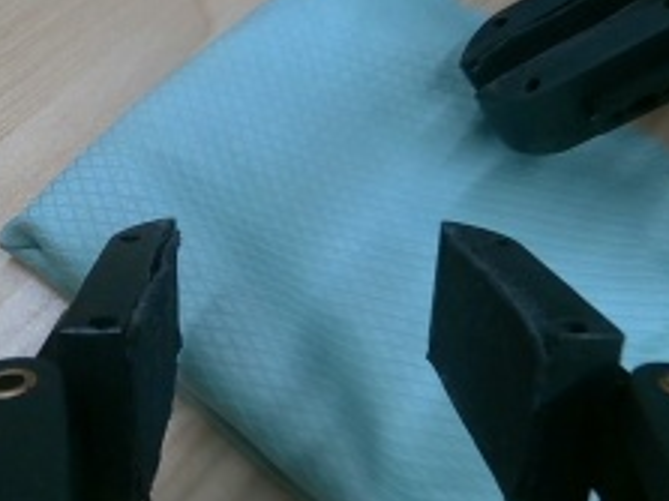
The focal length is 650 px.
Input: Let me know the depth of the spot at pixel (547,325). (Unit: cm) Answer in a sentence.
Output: The camera is separated from the spot at pixel (547,325) by 7.3 cm.
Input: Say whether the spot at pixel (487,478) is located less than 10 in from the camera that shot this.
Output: Yep.
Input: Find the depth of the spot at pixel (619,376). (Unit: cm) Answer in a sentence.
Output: Seen from the camera, the spot at pixel (619,376) lies at a depth of 7.3 cm.
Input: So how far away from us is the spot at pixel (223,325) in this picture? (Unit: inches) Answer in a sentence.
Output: From where the picture was taken, the spot at pixel (223,325) is about 5.0 in away.
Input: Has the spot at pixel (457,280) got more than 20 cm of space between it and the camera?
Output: Nope.
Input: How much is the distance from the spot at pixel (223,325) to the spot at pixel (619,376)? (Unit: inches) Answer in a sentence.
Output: The distance separating the spot at pixel (223,325) and the spot at pixel (619,376) is roughly 3.0 in.
